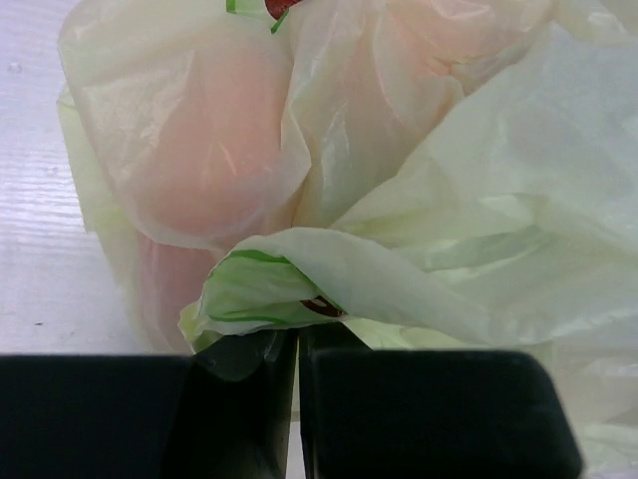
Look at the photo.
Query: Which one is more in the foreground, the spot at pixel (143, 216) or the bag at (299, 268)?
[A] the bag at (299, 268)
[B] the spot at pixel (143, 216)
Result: A
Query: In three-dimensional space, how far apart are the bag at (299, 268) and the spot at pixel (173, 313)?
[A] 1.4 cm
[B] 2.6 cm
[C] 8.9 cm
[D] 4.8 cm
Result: C
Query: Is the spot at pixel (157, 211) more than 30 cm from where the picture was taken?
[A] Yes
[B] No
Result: B
